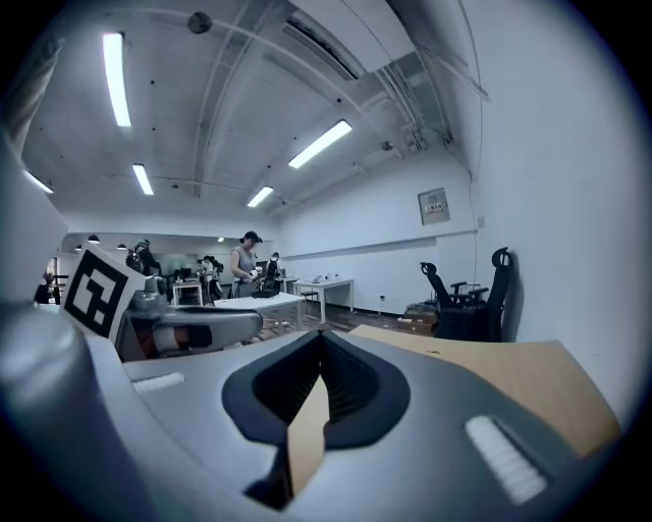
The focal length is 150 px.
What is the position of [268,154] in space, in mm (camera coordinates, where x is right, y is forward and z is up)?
(-1043, 2589, 1982)

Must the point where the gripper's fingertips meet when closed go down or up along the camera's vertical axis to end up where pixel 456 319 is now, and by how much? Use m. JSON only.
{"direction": "down", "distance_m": 0.445}

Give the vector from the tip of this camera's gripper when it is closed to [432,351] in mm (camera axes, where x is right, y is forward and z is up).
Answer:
(436, 363, -316)

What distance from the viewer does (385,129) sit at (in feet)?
6.22

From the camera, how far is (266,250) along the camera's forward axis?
5.32 m

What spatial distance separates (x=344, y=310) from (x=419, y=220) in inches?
90.69

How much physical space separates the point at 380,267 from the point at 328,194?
2.10 m

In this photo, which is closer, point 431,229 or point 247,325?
point 247,325

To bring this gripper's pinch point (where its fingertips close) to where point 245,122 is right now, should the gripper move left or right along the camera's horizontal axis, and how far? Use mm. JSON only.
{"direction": "left", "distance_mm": 1179}

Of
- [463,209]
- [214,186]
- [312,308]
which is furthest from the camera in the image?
[312,308]

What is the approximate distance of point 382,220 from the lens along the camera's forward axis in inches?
104.51

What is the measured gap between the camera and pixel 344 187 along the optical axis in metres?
3.20

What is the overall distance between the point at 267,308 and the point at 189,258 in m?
5.03

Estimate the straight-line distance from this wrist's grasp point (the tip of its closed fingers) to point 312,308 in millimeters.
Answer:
3650

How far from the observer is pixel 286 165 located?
2861 mm

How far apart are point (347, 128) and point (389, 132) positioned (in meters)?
0.93

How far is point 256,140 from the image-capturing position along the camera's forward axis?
2.18m

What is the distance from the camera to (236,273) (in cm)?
161.9

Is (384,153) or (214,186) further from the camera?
(214,186)

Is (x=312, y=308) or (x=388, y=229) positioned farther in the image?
(x=312, y=308)

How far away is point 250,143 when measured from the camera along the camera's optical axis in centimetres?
223.6

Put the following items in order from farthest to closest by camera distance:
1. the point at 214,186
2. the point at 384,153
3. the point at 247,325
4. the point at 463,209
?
1. the point at 214,186
2. the point at 384,153
3. the point at 463,209
4. the point at 247,325

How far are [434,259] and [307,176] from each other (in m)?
3.05

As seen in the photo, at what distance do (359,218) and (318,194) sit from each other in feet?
4.71

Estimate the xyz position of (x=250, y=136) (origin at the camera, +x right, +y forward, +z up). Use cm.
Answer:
(-121.3, 206.7, 202.8)

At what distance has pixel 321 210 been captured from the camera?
375.3cm

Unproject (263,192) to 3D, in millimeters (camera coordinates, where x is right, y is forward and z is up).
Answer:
(-1257, 3041, 1375)
